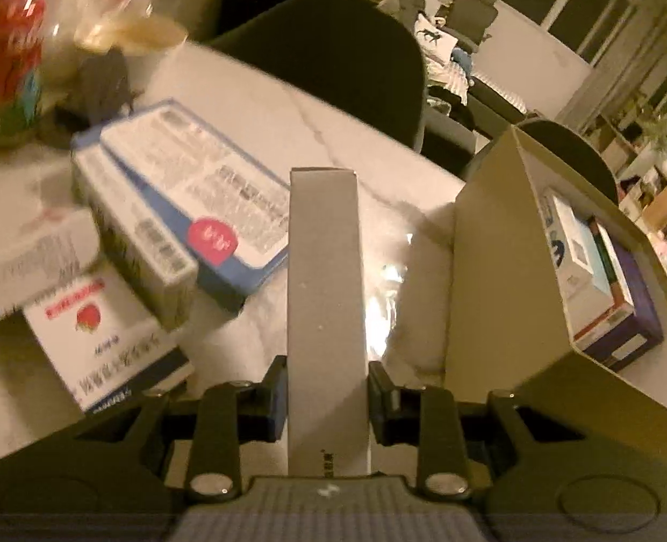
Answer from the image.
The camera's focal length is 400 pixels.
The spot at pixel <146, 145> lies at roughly 26 centimetres from the camera.
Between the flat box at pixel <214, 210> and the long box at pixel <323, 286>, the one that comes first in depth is the long box.
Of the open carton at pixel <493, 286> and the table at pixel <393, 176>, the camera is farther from the table.
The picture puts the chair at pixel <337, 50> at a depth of 71 centimetres.
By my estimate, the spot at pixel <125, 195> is 19 centimetres from the camera.
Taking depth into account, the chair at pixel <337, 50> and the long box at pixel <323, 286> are 72 centimetres apart.
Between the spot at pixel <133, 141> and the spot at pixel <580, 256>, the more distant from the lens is the spot at pixel <580, 256>.
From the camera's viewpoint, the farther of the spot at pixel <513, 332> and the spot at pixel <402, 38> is the spot at pixel <402, 38>.
